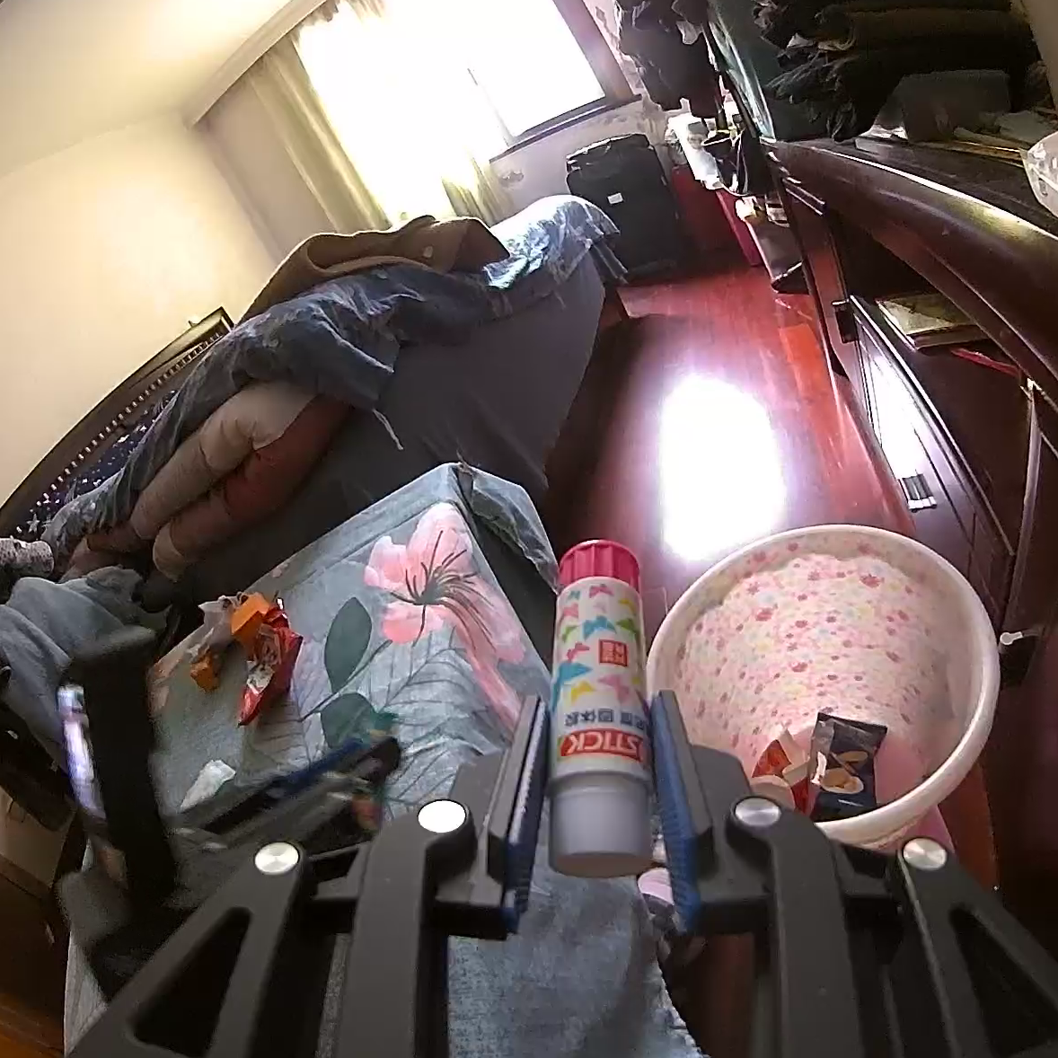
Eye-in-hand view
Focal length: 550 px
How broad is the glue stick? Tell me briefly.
Measured across, the glue stick comes to 2cm.

